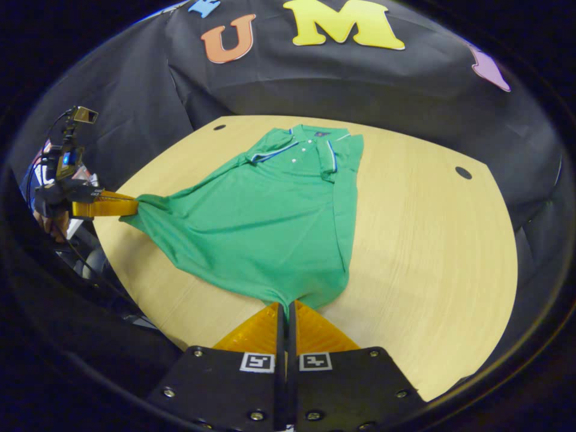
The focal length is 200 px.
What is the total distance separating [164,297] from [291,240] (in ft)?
0.75

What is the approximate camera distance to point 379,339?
6.34 inches

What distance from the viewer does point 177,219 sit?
0.32 m

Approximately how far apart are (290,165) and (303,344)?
37.9 centimetres

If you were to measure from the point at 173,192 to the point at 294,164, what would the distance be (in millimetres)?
294

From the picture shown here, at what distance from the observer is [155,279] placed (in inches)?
9.77

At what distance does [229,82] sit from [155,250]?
0.78 m

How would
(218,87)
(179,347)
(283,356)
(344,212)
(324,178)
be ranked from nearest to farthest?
1. (283,356)
2. (179,347)
3. (344,212)
4. (324,178)
5. (218,87)

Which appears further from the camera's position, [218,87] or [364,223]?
[218,87]

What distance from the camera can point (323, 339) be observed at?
8.4 cm

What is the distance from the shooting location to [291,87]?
537 mm

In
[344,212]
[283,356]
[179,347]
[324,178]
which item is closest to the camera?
[283,356]

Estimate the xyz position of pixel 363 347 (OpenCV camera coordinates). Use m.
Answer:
(0.088, 0.170, 0.159)

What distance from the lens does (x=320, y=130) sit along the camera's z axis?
1.687 ft

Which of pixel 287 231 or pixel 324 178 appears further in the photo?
pixel 324 178

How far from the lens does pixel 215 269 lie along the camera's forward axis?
0.24 meters

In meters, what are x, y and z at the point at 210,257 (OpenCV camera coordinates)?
(-0.113, 0.069, 0.259)

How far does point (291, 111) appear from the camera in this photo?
0.64 meters

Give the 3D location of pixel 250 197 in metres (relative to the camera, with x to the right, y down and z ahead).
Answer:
(-0.069, -0.038, 0.346)

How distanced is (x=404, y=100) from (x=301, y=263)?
23.24 inches

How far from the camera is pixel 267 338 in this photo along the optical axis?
85 millimetres

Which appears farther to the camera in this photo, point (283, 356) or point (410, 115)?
point (410, 115)

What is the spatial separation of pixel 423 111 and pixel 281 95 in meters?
0.50
